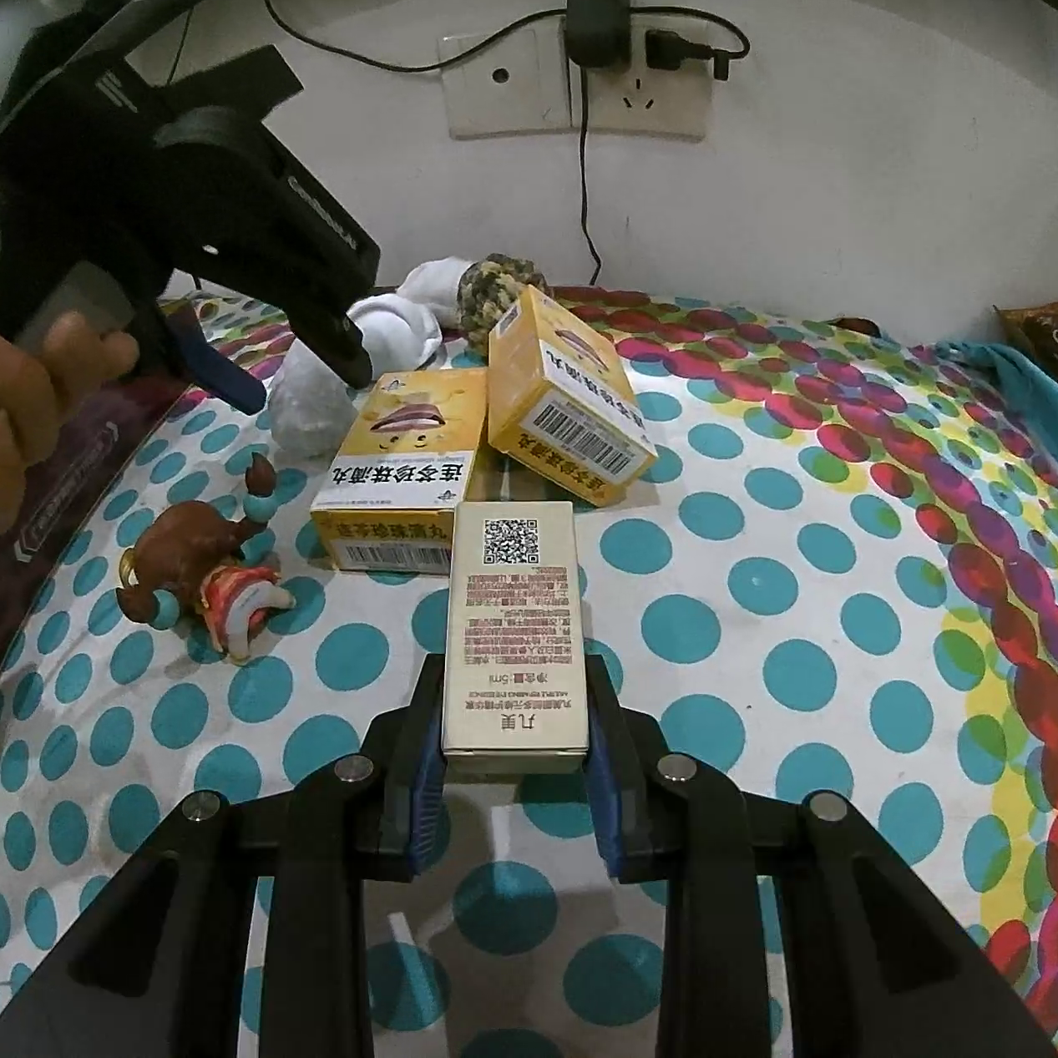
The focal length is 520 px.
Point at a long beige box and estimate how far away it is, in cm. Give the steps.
Pixel: (515, 608)
Opposite edges: (446, 638), (583, 635)
Size in pixels = sqrt((583 - 446)**2 + (638 - 635)**2) = 137 px
Real size ~ 2.8 cm
Depth = focal length * real size / size in pixels = 520 * 2.8 / 137 = 10.6 cm
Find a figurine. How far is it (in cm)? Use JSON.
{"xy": [206, 566], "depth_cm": 14.2}
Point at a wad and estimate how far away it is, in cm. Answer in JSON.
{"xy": [306, 407], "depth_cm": 20.2}
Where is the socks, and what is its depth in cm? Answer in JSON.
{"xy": [419, 315], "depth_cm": 23.9}
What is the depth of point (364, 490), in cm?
15.4
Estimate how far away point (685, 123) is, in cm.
22.2
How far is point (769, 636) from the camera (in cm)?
14.6
